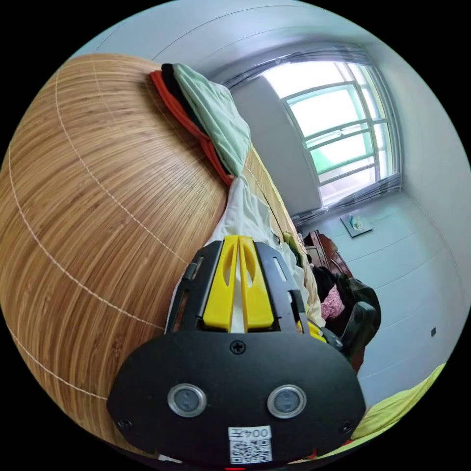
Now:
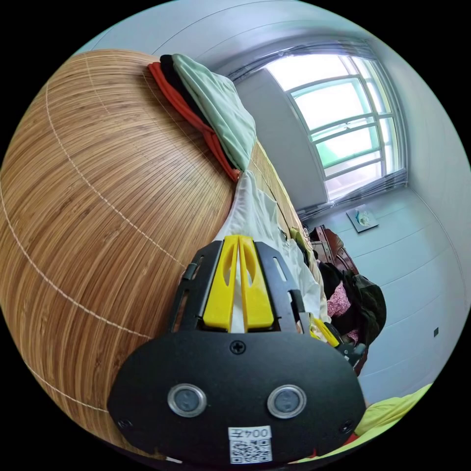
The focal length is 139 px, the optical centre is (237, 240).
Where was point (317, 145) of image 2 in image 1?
[312, 151]
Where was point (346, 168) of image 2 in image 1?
[340, 174]
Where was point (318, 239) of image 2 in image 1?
[312, 244]
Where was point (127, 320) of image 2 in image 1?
[127, 304]
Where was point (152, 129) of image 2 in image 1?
[153, 136]
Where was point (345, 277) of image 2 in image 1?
[338, 280]
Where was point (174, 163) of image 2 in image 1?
[173, 167]
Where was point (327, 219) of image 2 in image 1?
[321, 224]
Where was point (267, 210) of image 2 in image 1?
[260, 214]
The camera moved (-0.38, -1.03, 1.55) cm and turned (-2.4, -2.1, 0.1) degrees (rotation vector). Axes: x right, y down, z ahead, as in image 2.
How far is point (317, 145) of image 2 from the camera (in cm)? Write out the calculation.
Same point in image 1: (312, 151)
Lens distortion: too large to triangulate
Depth by eye ≈ 171.3 cm
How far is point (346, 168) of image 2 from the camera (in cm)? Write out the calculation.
Same point in image 1: (340, 174)
Lens distortion: too large to triangulate
Depth by eye ≈ 185.4 cm
